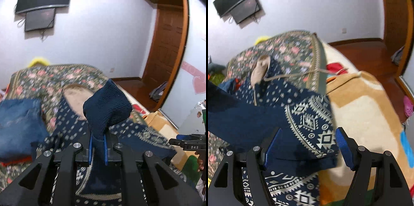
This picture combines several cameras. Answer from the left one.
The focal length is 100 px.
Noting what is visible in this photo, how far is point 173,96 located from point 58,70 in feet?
4.265

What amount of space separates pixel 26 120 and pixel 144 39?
89.57 inches

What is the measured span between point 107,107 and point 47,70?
656mm

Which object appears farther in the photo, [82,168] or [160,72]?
[160,72]

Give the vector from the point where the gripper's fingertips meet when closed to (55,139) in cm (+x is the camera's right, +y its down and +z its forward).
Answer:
(-11.9, 6.4, 9.4)

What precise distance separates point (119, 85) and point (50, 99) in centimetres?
153.0

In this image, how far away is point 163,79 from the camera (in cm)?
162.1

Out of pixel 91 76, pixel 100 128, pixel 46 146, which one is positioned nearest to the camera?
pixel 100 128

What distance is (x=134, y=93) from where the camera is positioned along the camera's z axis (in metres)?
1.680

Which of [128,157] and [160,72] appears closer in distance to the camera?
[128,157]

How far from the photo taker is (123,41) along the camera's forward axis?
1464 mm

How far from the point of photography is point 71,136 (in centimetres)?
27.3

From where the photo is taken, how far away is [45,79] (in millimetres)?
509

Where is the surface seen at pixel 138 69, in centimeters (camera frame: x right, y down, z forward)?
(84.5, -78.8, 209.0)

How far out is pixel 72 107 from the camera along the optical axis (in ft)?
1.217

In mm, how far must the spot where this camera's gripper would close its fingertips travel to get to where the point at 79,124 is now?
207

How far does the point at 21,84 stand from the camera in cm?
39.2

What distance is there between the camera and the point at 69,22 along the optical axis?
90.1cm

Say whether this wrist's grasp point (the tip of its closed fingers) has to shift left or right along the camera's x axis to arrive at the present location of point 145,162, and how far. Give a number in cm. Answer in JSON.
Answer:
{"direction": "right", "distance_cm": 3.9}

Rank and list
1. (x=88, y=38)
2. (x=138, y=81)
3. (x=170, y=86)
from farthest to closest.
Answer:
(x=138, y=81) > (x=88, y=38) > (x=170, y=86)

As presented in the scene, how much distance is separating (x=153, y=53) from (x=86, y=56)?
140.1 centimetres

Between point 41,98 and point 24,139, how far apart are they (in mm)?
305

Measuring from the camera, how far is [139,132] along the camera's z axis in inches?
13.67

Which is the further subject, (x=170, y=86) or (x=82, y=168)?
(x=170, y=86)

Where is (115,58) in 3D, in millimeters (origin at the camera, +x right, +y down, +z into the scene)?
(229, -798, 1627)

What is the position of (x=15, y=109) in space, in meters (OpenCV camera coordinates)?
(-0.344, 0.027, 0.267)

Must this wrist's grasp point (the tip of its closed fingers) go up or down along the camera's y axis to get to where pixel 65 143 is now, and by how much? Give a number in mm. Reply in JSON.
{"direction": "down", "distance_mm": 85}
